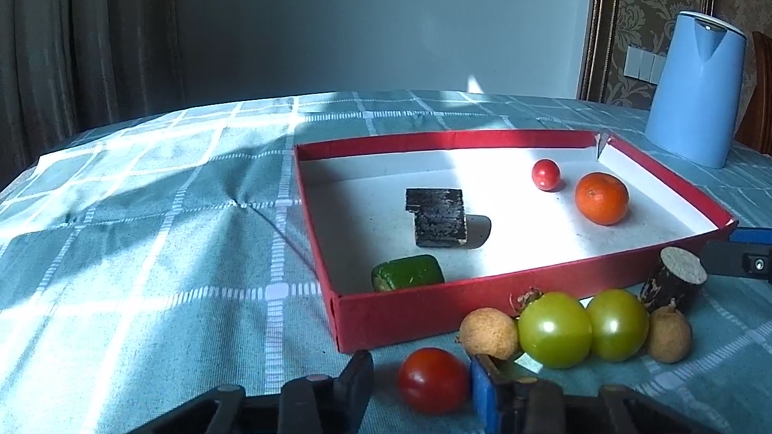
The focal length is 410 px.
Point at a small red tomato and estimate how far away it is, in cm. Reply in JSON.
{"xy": [545, 174], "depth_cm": 31.8}
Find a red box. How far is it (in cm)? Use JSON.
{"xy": [489, 293], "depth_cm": 17.8}
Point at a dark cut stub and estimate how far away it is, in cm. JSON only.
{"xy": [437, 218], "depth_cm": 22.4}
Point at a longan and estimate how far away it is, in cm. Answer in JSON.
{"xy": [489, 335], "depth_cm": 16.6}
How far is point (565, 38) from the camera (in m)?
0.976
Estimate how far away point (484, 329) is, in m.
0.168
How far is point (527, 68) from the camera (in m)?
1.040
